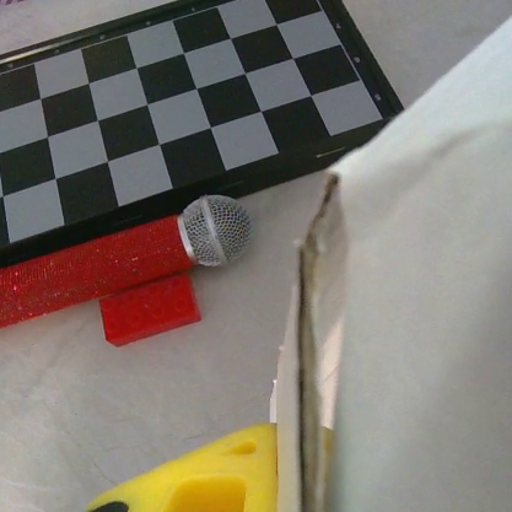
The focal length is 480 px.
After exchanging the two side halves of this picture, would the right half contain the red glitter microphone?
Yes
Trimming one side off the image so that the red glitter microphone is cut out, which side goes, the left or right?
Left
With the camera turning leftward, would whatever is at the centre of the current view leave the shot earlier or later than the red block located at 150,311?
Earlier
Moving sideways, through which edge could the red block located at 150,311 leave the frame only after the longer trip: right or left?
Right
